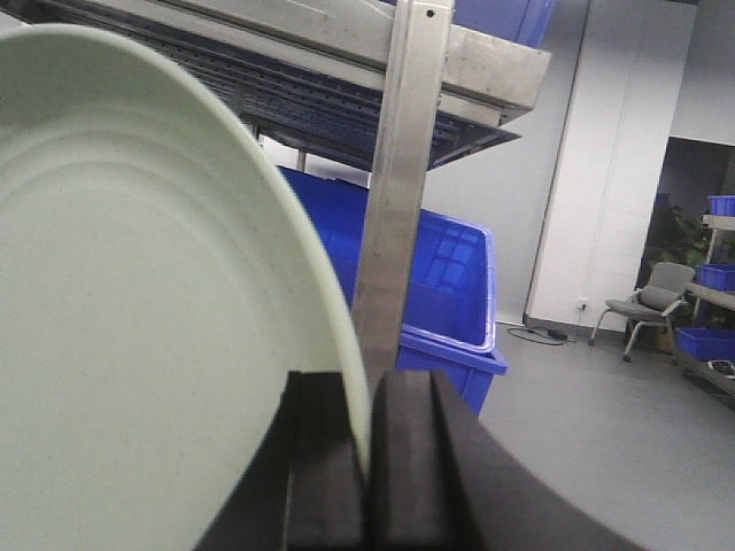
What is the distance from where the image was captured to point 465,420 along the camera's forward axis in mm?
94

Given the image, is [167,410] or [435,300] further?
[435,300]

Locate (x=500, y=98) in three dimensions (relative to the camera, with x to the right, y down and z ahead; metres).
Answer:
(0.160, -0.191, 0.686)

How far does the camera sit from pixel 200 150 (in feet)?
0.48

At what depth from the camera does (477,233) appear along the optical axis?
1.22 meters

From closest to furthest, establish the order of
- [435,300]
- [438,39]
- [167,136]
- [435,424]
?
[435,424] → [167,136] → [438,39] → [435,300]

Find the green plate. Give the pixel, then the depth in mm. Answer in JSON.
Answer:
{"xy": [149, 309], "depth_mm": 157}

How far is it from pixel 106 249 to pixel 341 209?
3.531ft

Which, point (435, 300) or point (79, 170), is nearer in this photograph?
point (79, 170)

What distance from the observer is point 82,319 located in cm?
16.3

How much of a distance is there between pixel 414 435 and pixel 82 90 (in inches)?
5.18

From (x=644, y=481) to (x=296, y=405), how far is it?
3246 mm

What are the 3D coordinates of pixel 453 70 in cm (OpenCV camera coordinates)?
(10.3, -22.2, 67.8)

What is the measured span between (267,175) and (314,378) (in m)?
0.05

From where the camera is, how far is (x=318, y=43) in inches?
26.32

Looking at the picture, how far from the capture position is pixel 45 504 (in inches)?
6.26

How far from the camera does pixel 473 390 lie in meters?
0.83

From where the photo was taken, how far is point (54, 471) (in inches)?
6.30
